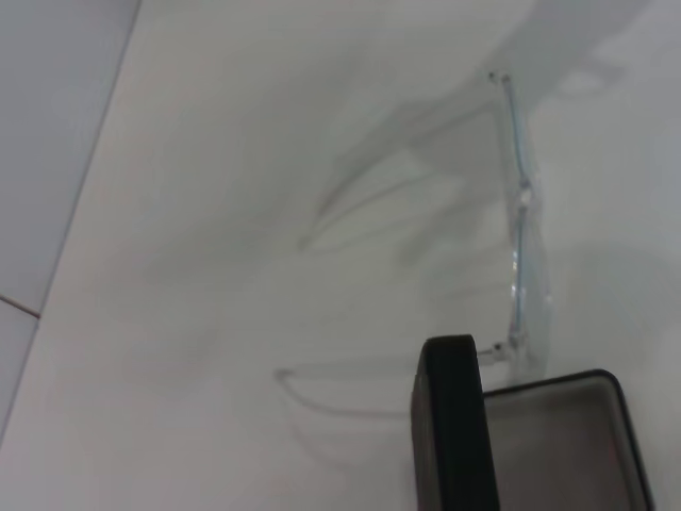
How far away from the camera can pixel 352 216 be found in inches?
14.85

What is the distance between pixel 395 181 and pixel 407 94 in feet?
0.22

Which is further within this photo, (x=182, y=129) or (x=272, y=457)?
(x=182, y=129)

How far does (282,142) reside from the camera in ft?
1.45

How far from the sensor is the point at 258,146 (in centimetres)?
45.3

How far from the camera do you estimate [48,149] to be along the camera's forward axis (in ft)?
1.65

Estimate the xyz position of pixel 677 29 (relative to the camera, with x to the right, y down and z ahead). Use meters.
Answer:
(0.173, -0.116, 0.330)

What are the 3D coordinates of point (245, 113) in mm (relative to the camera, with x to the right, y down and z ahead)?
(-65, -107, 480)

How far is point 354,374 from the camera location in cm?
32.4

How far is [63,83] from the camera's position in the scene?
528 mm

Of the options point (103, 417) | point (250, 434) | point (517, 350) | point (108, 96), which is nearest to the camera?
point (517, 350)

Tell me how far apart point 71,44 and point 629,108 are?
439 mm

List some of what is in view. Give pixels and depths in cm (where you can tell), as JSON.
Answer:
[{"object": "case", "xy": [564, 448], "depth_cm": 25.8}, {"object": "clear glasses", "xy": [521, 213]}]

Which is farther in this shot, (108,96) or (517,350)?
(108,96)

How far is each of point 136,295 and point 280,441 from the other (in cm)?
16.7

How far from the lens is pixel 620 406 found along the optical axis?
25.6 cm

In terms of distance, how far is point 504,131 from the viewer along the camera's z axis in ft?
1.16

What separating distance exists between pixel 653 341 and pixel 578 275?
1.71 inches
